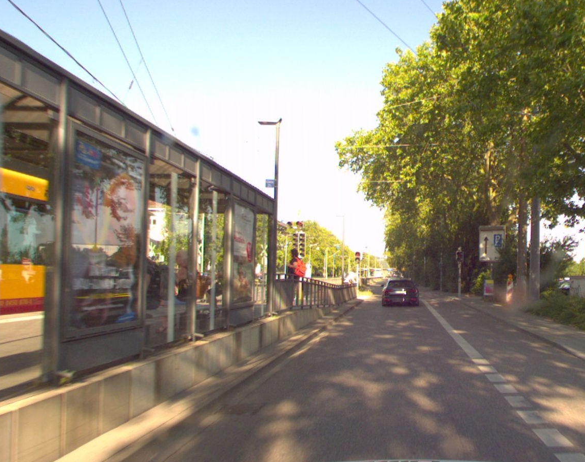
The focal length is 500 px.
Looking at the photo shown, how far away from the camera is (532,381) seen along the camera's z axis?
668cm

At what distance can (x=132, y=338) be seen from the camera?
5.67 m

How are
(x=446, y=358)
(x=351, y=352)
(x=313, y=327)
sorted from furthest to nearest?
1. (x=313, y=327)
2. (x=351, y=352)
3. (x=446, y=358)

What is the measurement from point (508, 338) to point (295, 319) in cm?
548

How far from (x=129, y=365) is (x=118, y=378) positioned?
0.64 m

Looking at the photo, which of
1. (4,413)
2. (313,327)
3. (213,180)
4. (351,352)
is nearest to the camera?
(4,413)

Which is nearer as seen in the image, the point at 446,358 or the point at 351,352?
the point at 446,358

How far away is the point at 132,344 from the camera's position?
5.69 meters

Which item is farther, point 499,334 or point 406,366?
point 499,334

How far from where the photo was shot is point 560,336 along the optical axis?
11.0 meters

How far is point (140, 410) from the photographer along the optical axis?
5.50 m

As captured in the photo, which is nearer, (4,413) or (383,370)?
(4,413)

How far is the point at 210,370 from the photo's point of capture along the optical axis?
23.9 feet

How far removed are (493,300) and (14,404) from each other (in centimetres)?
2591

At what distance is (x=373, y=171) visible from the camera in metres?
30.6

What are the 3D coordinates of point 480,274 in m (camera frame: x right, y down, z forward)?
(14.45, 3.20, 35.88)

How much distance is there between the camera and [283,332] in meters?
11.6

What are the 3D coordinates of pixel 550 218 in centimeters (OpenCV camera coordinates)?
(1040, -53, 1848)

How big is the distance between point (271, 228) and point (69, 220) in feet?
22.5

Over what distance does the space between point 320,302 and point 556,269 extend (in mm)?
12413

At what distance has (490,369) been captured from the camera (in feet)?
25.2

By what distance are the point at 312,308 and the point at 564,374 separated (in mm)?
9631

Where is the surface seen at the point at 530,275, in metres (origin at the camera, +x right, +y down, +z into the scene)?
(10.67, 1.90, 20.57)
